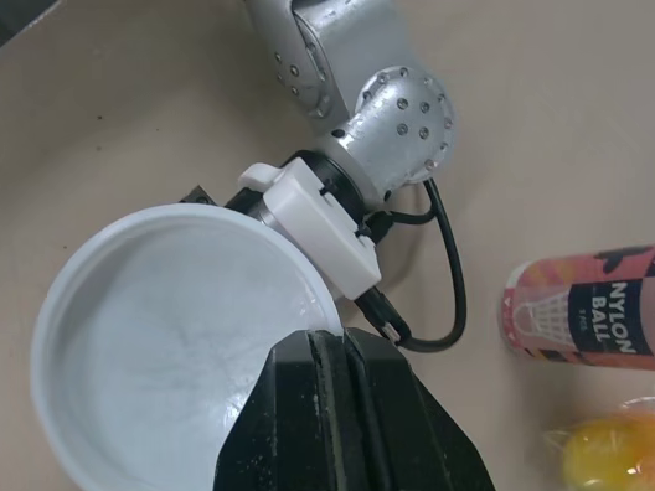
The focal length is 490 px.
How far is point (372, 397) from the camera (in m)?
0.067
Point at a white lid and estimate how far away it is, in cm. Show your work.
Pixel: (163, 319)
Edges: (77, 483), (256, 220)
Apparent size = sqrt((256 - 77)**2 + (483 - 220)**2) = 318 px
Physical size ~ 6.4 cm
Distance from the camera = focal length * physical size / apparent size = 490 * 6.4 / 318 = 9.9 cm
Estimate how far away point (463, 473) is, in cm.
6.1
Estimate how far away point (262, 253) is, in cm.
10.5
